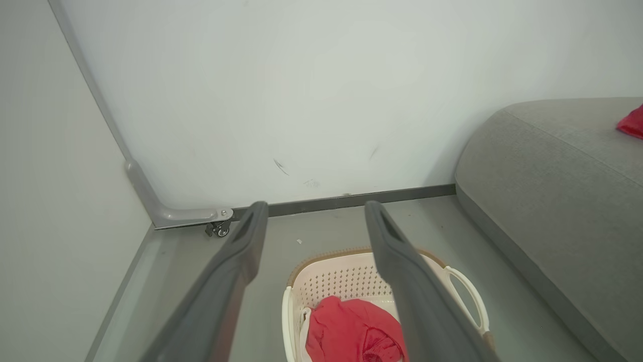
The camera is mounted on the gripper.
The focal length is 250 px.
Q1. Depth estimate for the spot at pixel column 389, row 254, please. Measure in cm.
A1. 8.0 cm.

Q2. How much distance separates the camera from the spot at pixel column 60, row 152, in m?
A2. 0.378 m.

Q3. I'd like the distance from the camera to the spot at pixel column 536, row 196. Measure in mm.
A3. 463 mm.

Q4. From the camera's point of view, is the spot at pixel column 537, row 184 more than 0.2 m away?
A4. Yes.

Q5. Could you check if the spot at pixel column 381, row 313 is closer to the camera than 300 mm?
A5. No.

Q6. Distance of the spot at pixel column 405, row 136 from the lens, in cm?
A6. 66.1 cm.

